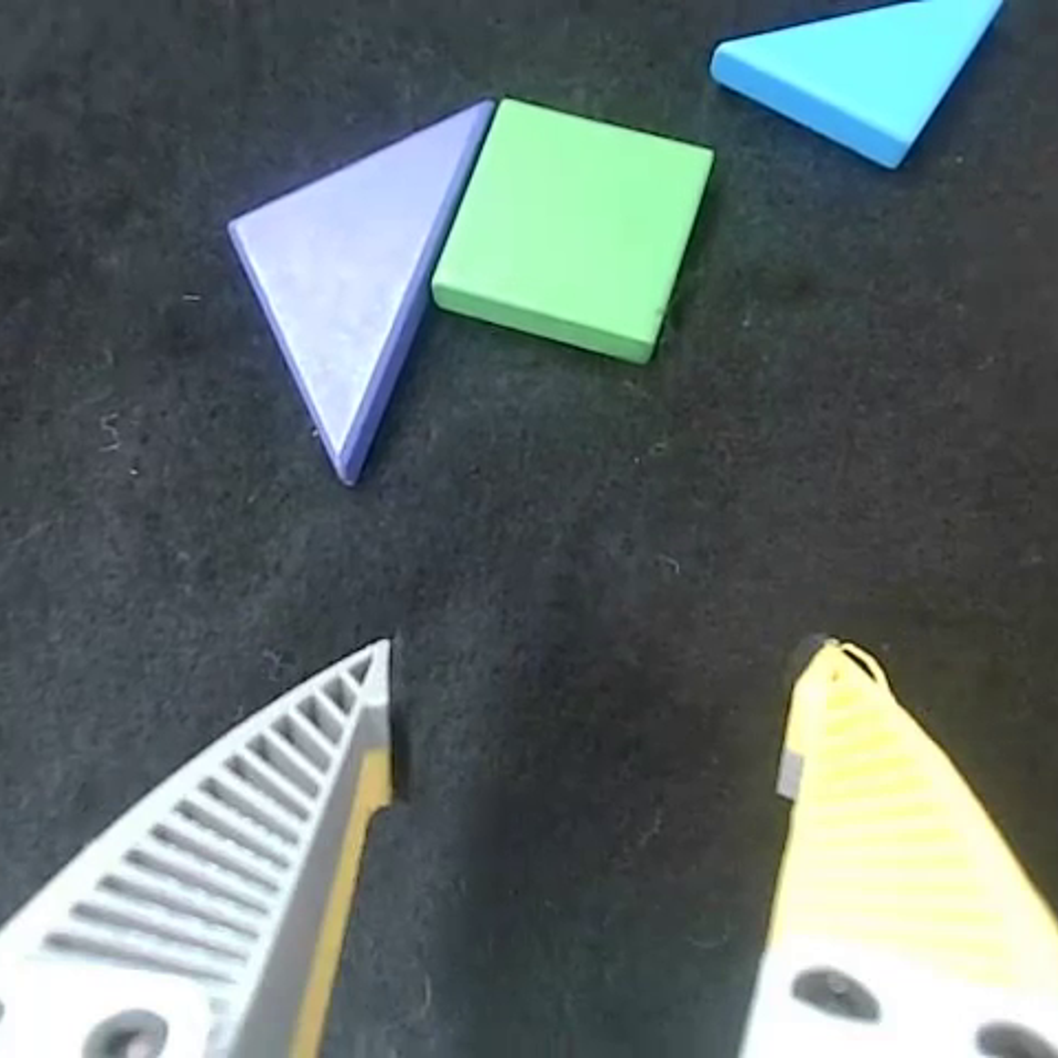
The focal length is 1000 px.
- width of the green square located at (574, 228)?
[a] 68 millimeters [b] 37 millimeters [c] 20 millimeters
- b
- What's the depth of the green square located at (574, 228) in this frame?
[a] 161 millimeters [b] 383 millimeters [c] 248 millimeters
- a
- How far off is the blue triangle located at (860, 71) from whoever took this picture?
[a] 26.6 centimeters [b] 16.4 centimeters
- b
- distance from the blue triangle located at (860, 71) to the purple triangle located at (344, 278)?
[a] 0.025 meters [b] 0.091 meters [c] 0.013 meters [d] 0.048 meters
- b
